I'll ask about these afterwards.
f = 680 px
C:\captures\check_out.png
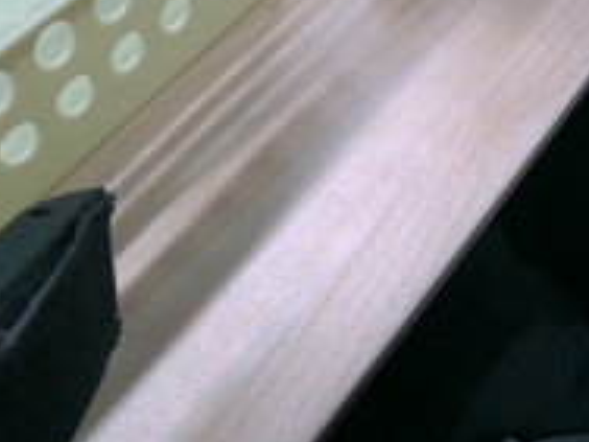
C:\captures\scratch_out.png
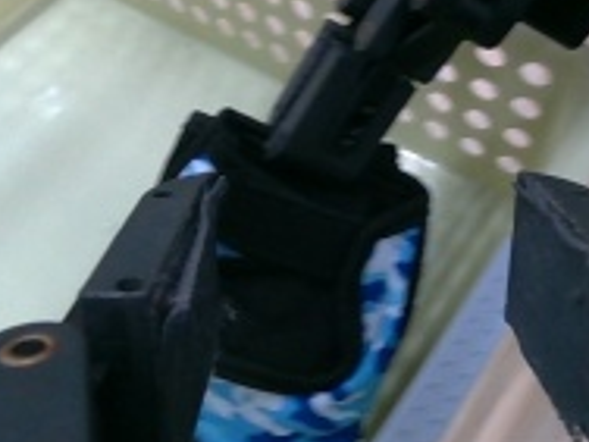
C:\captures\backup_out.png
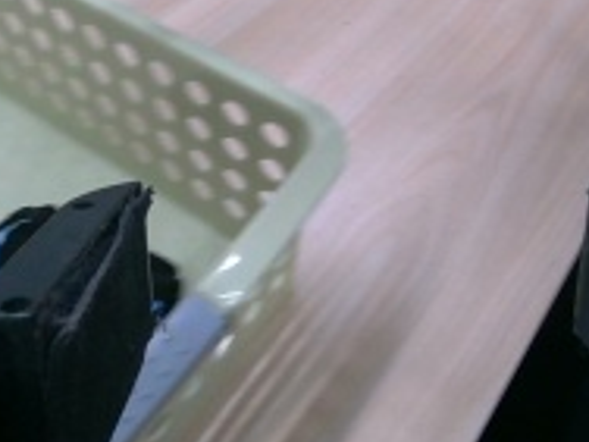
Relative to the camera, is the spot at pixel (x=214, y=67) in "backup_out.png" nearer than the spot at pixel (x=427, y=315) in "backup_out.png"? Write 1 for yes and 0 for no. 1
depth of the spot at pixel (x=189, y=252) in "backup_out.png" 10.3 inches
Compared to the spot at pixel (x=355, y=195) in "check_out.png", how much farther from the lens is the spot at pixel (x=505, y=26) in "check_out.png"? 1.0 inches
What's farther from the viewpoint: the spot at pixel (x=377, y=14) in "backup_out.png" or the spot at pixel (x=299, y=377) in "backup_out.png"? the spot at pixel (x=377, y=14) in "backup_out.png"
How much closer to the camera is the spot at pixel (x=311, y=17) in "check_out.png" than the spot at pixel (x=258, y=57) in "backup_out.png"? 5.9 inches
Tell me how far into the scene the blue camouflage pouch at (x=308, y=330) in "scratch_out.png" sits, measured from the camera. 7.2 inches
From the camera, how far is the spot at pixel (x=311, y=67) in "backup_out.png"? 12.9 inches
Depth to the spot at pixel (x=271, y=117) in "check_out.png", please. 6.5 inches
